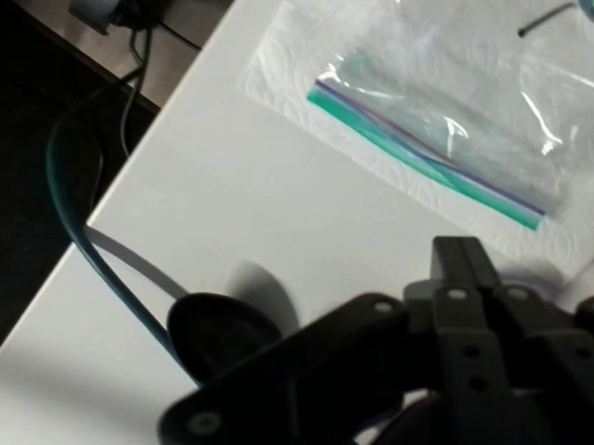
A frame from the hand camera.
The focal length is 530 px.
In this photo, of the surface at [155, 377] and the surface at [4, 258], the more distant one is the surface at [4, 258].
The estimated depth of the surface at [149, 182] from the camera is 0.367m.
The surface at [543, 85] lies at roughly 0.330m from the camera.
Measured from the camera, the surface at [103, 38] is 1.185m away.
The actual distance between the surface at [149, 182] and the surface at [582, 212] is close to 0.303m.
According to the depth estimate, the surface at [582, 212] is 0.359m from the camera.
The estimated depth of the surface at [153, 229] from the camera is 0.379m.
